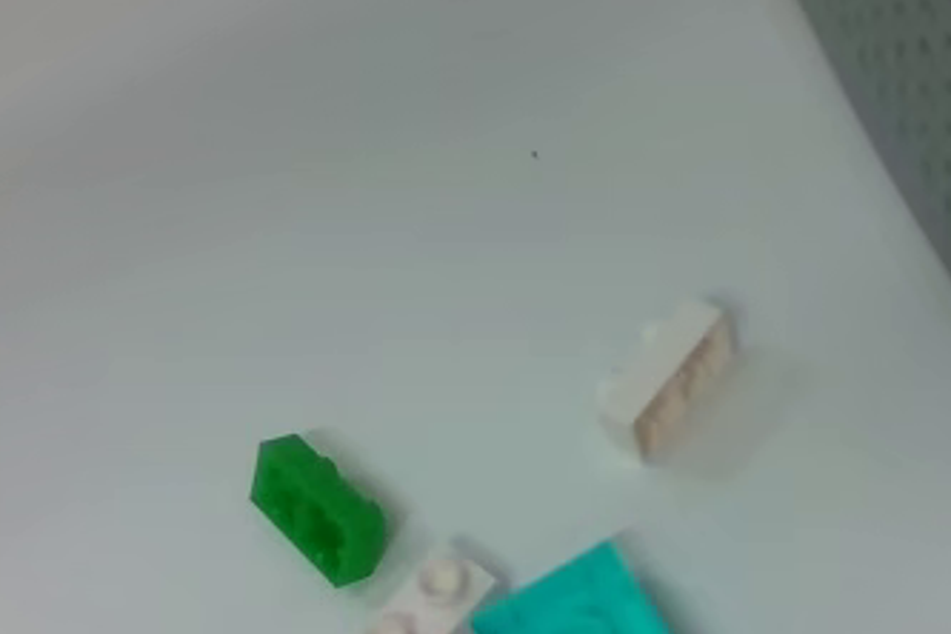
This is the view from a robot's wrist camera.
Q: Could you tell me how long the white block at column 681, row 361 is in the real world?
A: 0.034 m.
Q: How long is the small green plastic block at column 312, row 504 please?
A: 0.035 m.
